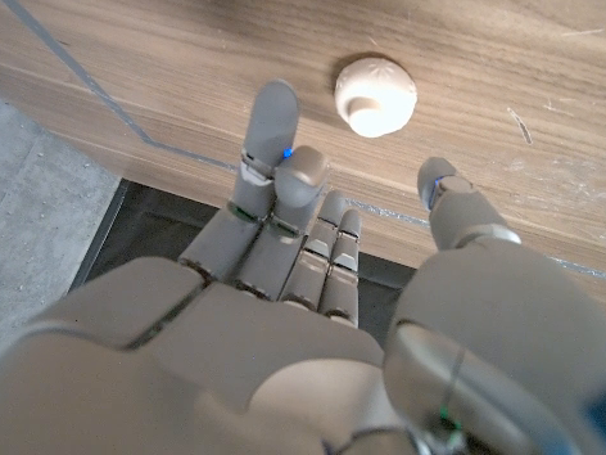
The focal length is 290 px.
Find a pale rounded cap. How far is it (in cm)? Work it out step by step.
Pixel: (375, 90)
Opposite edges: (335, 97), (416, 97)
Size in the image = 416 - 335 = 81 px
Physical size ≈ 4.7 cm
Distance = focal length * physical size / size in the image = 290 * 4.7 / 81 = 16.8 cm
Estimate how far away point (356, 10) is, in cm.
14.0
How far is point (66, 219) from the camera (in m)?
0.54
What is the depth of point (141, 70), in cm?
23.5
